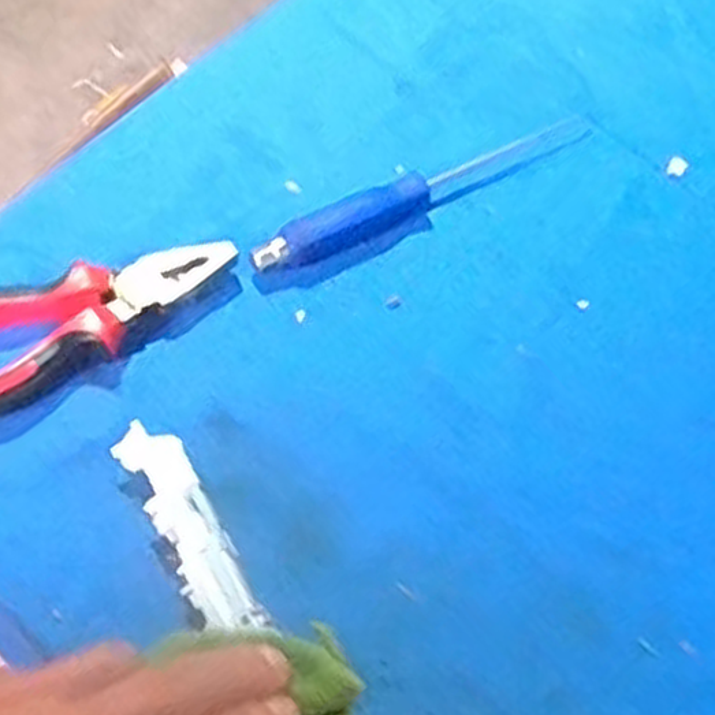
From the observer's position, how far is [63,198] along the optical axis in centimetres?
49.9

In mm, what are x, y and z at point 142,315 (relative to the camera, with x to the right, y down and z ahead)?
(-94, -19, 463)

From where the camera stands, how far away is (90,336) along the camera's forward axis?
0.442 metres

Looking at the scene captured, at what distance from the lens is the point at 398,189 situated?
19.85 inches

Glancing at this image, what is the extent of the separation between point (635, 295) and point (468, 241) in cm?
8.1

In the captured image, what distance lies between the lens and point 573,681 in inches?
15.69

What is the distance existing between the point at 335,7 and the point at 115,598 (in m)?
0.341

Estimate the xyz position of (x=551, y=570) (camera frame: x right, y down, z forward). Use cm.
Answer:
(7.7, 8.5, 42.2)

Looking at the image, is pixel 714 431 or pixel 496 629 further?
pixel 714 431

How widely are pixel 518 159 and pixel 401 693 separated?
275mm

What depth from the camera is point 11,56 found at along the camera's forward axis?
1407 mm

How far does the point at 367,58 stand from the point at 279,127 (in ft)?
0.223

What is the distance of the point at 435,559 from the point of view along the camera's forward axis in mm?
423

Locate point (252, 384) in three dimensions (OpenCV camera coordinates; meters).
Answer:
(-0.046, 0.012, 0.460)

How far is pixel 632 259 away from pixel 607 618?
17.9 cm

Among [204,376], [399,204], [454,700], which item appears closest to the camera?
[454,700]

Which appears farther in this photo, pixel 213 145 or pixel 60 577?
pixel 213 145

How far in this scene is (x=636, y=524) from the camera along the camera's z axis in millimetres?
437

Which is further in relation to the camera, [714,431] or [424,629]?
[714,431]

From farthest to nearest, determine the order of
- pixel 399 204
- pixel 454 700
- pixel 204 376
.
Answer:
pixel 399 204 > pixel 204 376 > pixel 454 700

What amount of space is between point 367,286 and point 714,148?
20.4 cm

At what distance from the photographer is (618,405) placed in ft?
1.531

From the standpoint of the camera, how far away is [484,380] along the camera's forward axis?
470 millimetres
